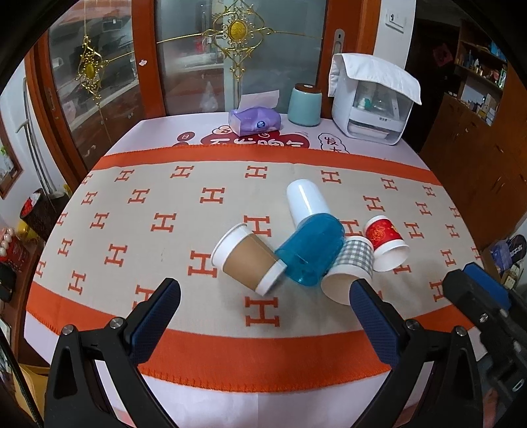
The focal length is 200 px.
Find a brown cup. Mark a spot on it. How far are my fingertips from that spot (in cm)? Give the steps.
Where the fingertips would meet: pixel (262, 276), depth ≈ 13.1 cm
Brown cup: pixel (250, 263), depth ≈ 24.7 cm
Ahead = object depth - fingertip depth = 24.7 - 13.1 = 11.6 cm
Right of the fingertips ≈ -1.5 cm
Down from the fingertips ≈ 1.5 cm
Distance = √(ahead² + right² + down²) = √(11.6² + (-1.5)² + 1.5²) = 11.8 cm
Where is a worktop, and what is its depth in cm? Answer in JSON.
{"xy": [98, 230], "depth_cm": 32.4}
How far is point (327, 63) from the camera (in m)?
0.532
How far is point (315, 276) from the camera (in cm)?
25.8
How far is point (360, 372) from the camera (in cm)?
20.1
